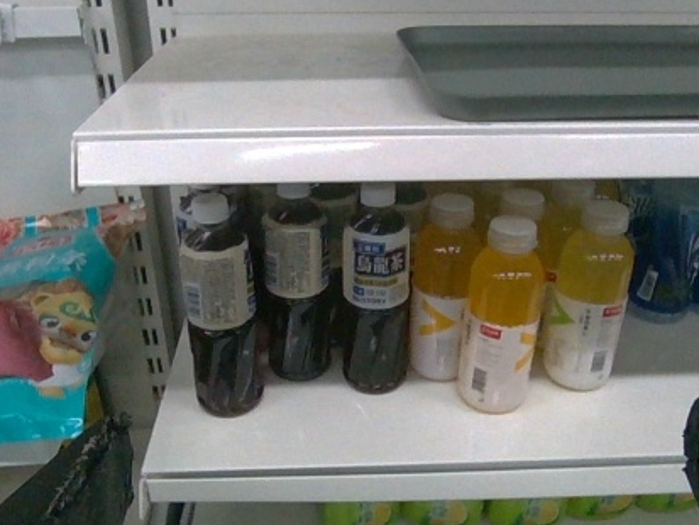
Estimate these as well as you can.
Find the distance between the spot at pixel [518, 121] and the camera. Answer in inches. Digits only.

18.0

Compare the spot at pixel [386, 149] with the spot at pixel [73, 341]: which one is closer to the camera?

spot at pixel [386, 149]

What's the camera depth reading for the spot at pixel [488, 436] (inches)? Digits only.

25.0

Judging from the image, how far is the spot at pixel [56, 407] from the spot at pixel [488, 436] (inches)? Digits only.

14.9

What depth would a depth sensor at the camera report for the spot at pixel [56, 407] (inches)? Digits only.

21.6

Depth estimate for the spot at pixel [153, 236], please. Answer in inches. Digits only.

34.4

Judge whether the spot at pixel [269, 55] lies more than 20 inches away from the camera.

yes

